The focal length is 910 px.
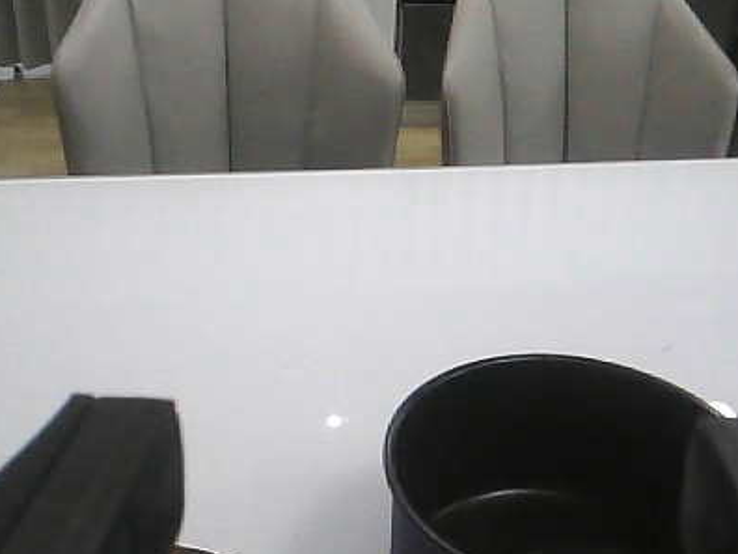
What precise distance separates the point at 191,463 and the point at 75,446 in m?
0.446

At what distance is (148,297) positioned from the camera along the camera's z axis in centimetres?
69.9

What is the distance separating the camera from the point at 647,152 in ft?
4.606

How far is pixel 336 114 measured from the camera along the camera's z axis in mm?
1316

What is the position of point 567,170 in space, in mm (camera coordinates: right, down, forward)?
(214, -115, 970)

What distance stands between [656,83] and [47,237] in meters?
0.960

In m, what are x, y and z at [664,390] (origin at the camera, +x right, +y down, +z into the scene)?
(0.142, 0.055, 0.434)

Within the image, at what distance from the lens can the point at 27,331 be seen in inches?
25.68

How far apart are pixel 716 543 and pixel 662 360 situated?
56.6 centimetres

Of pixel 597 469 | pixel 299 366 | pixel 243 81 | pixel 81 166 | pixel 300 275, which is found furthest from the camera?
pixel 243 81

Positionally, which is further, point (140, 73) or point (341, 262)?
point (140, 73)

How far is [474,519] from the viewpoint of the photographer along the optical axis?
0.478 m

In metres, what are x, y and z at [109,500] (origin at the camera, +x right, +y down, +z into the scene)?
(-0.023, 0.020, 0.084)

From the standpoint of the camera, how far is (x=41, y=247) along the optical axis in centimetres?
76.6

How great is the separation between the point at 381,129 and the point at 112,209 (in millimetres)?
537

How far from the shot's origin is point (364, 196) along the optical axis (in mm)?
885

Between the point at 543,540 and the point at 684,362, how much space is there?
224 millimetres

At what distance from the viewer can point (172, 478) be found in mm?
99

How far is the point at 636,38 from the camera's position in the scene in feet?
4.509

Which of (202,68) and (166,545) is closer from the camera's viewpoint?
(166,545)

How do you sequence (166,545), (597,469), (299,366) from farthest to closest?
1. (299,366)
2. (597,469)
3. (166,545)

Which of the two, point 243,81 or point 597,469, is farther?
point 243,81

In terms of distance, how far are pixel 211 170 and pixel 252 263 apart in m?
0.647
